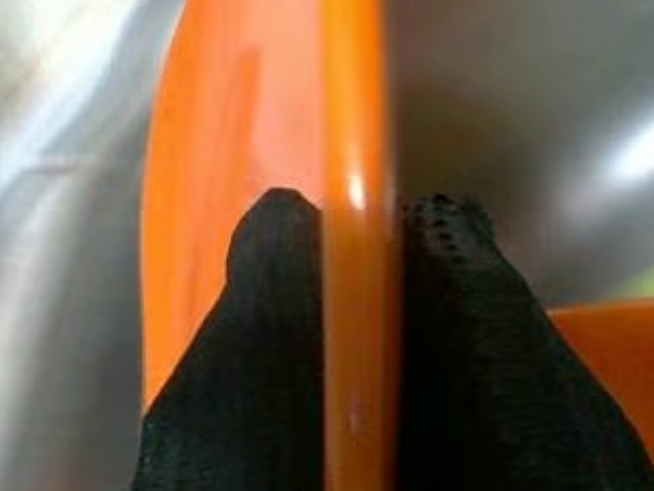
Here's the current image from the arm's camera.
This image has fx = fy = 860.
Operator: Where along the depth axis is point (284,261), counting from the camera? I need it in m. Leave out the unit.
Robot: 0.078
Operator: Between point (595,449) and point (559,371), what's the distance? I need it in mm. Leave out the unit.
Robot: 7
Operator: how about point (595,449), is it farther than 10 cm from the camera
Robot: No.
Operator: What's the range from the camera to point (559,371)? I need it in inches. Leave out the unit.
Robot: 2.7
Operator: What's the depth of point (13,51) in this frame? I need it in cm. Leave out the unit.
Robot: 45.7
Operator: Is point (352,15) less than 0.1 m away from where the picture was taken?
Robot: Yes.
